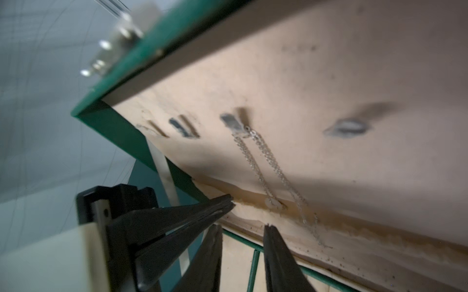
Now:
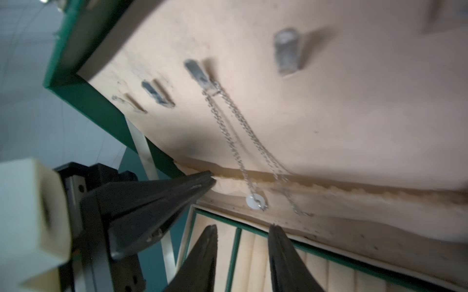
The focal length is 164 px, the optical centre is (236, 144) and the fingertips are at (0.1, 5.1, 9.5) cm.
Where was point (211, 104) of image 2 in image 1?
[240, 143]
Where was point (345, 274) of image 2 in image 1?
out of view
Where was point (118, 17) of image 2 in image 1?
[150, 65]
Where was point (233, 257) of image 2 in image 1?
[252, 276]
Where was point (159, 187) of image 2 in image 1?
[182, 214]
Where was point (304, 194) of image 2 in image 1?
[332, 233]
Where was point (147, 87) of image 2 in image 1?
[174, 124]
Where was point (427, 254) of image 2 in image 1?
out of view
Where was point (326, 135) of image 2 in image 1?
[365, 184]
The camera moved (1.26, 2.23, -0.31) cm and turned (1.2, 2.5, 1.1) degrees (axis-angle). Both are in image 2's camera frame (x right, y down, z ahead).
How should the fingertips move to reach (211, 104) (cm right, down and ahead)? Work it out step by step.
Same point in image 1: (240, 143)
Lens distortion: small
Without the rotation = (240, 143) rotated by (-1.2, -2.5, -1.1) degrees = (233, 146)
Disparity in y = 146 − 104 = 42 px
Pixels from centre = 146 − 144 = 2 px
Depth = (focal length × move down − pixels from centre × move ahead) / disparity = (164 × 2.23 − 2 × (-0.31)) / 42 = (365.72 − (-0.62)) / 42 = 366.34 / 42 = 8.7 cm
Right of the camera = (x − centre x) × depth / focal length = (211 − 236) × 8.7 / 164 = -1.3 cm
Down from the camera = (y − centre y) × depth / focal length = (104 − 144) × 8.7 / 164 = -2.1 cm
Offset = (right, down, depth) − fingertips = (-1.3, -2.1, 8.7) − (0.1, 5.1, 9.5) = (-1.4, -7.2, -0.8) cm
Between the fingers? no
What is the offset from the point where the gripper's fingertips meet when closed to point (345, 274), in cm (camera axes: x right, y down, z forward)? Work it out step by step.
Same point in image 1: out of view, so can't triangulate
Estimated depth ≈ 11.7 cm
Right of the camera ≈ 7.7 cm
Down from the camera ≈ 8.7 cm
Offset = (right, down, depth) − fingertips = (7.7, 8.7, 11.7) − (0.1, 5.1, 9.5) = (7.6, 3.6, 2.2) cm
Between the fingers? no
